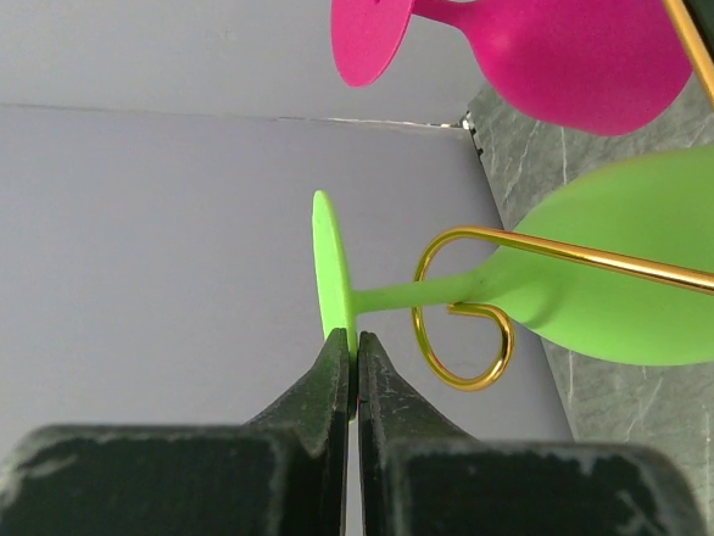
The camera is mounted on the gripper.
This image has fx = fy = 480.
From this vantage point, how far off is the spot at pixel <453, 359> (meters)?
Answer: That's 0.488 meters.
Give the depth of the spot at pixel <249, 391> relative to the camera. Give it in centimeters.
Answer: 40.1 centimeters or so.
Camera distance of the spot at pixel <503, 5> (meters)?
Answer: Maybe 0.220 meters.
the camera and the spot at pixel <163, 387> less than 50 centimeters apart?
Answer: yes
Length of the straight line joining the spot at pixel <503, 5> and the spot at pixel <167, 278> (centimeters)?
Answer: Around 32.7 centimeters, point to point.
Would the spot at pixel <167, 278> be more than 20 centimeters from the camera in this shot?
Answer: yes
